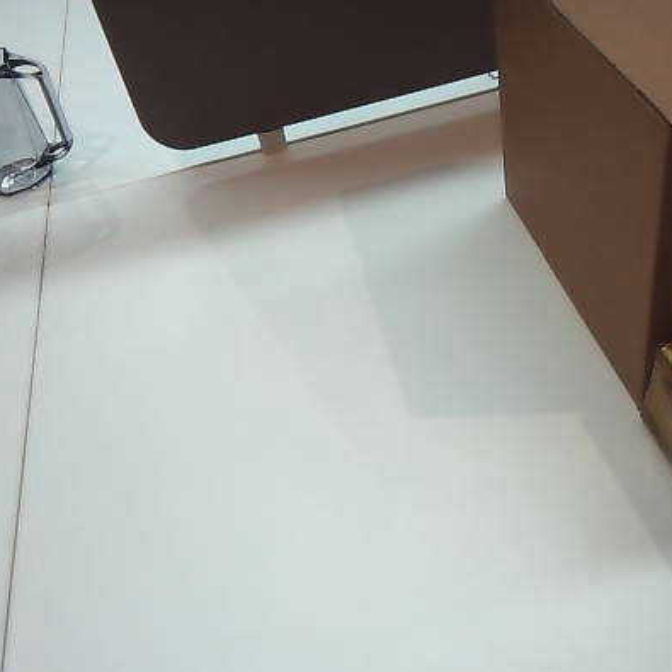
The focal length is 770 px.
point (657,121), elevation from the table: 6.7 inches
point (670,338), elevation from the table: 2.1 inches
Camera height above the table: 13.2 inches
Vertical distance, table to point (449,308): 0.0 inches
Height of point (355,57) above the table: 2.8 inches
